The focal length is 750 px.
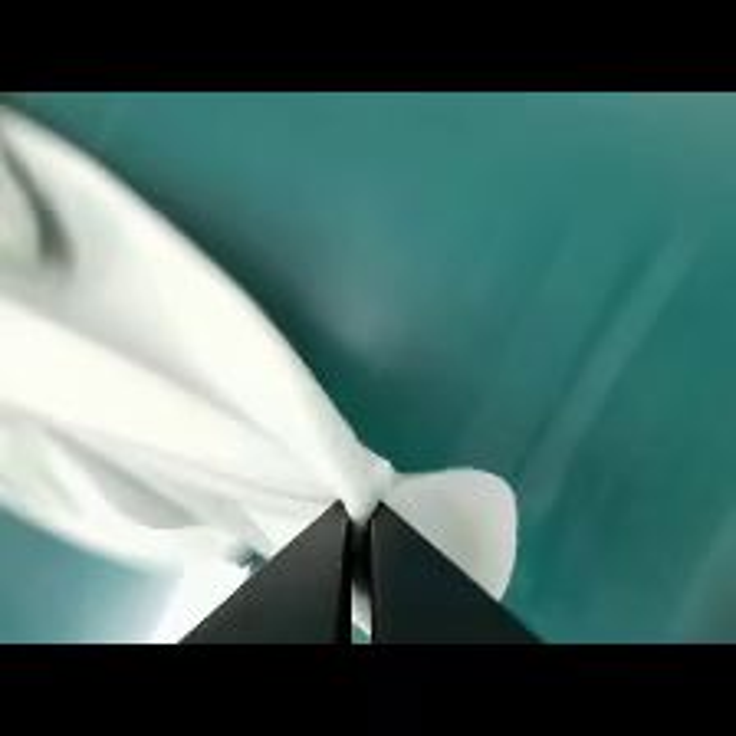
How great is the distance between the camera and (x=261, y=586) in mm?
121

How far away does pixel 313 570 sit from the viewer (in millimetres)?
128

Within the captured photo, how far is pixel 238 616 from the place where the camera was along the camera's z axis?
0.111m

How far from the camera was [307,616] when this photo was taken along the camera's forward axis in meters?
0.111
